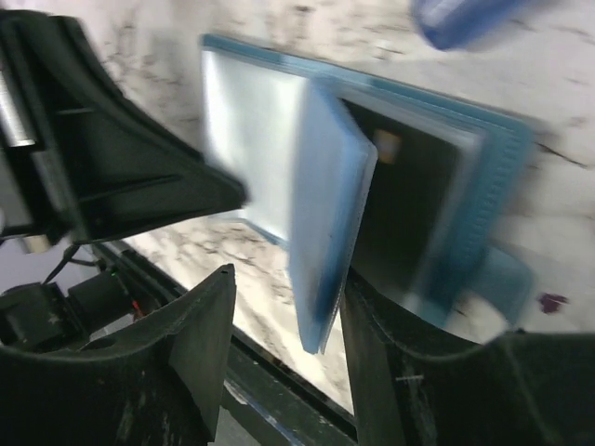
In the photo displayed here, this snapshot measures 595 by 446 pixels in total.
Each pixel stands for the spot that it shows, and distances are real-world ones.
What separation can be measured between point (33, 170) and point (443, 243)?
0.17 meters

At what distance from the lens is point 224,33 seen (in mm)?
178

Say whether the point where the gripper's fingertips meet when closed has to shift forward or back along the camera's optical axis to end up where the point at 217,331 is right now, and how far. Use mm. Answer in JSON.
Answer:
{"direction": "back", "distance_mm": 35}

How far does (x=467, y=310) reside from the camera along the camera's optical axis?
14.6cm

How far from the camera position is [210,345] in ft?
0.35

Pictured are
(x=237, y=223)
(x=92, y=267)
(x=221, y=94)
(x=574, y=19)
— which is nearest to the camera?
(x=574, y=19)

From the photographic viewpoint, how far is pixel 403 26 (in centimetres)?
12.0

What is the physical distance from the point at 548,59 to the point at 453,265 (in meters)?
0.07

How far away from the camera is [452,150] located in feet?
0.38

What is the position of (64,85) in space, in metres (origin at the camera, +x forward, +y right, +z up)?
(0.149, -0.098, 0.058)

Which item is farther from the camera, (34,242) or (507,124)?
(34,242)

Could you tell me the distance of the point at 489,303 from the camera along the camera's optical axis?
138 mm

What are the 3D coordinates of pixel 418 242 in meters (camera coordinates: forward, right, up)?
(0.136, 0.044, -0.006)

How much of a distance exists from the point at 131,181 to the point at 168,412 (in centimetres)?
13.3

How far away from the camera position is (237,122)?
182mm

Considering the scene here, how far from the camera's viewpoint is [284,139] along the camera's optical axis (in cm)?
16.9

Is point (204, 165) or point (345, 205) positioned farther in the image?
point (204, 165)

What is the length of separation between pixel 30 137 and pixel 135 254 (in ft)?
1.00

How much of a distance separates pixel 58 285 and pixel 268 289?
0.33 m

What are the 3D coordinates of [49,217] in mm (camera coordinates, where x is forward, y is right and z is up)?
(162, -113, 4)

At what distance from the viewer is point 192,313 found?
93 mm

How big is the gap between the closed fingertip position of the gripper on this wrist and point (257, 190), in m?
0.06

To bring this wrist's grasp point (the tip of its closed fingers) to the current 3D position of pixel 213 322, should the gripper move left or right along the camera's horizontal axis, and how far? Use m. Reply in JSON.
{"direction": "left", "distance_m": 0.020}

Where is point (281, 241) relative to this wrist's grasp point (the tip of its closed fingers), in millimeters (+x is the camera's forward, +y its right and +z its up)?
(57, -5, 11)

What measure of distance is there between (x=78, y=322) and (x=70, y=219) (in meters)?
0.31

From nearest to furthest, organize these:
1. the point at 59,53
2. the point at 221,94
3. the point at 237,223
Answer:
the point at 59,53 → the point at 221,94 → the point at 237,223

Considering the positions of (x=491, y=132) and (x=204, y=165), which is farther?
(x=204, y=165)
